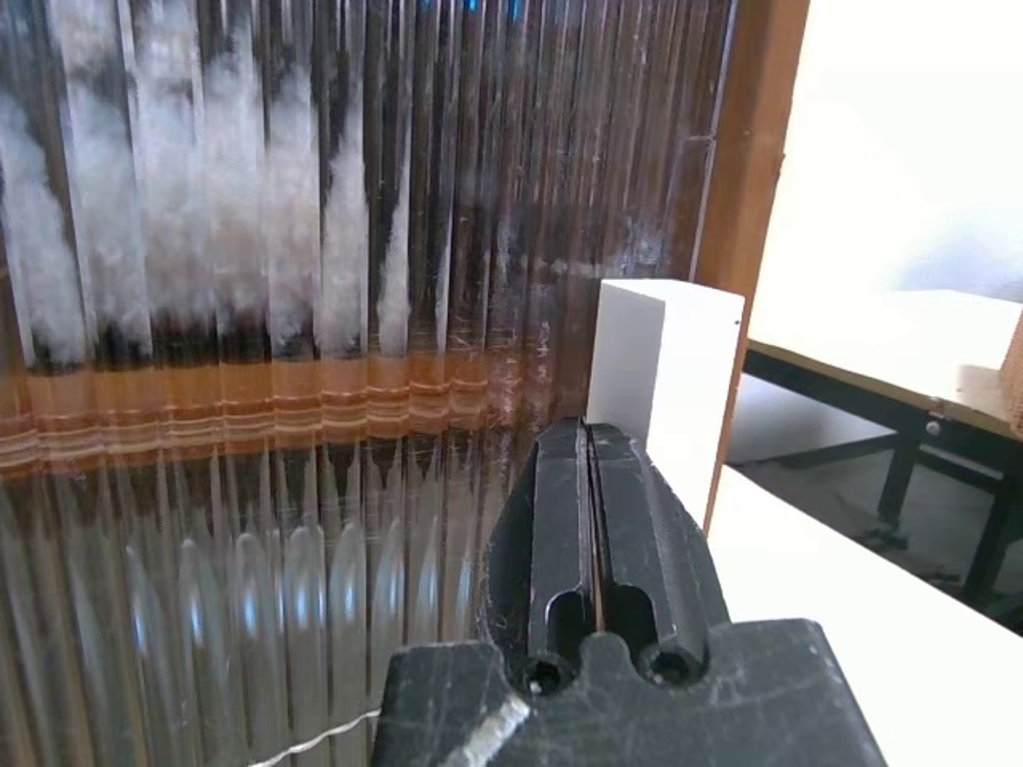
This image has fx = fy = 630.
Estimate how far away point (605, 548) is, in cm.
7.6
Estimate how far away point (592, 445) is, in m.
0.100
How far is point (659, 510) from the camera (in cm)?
8.7
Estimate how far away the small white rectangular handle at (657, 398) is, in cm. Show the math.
Actual span: about 2.5 cm
Edge pixels: (590, 387), (724, 409)
Apparent span = sqrt((724 - 590)^2 + (409 - 387)^2) = 136 px
Depth = focal length * actual span / apparent span = 630 * 2.5 / 136 = 11.6 cm
